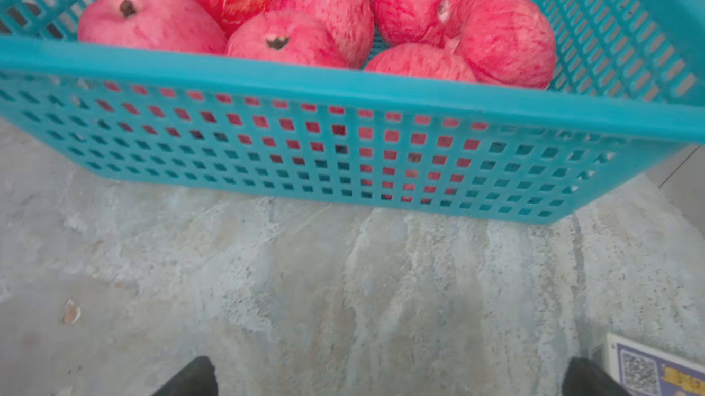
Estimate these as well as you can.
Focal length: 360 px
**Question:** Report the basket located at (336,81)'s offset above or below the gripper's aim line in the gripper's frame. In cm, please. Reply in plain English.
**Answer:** That's 6cm up, gripper frame.

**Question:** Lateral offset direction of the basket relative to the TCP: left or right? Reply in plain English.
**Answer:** Pretty sure it's left.

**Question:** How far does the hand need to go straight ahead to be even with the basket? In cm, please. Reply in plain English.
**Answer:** Estimated 5cm.

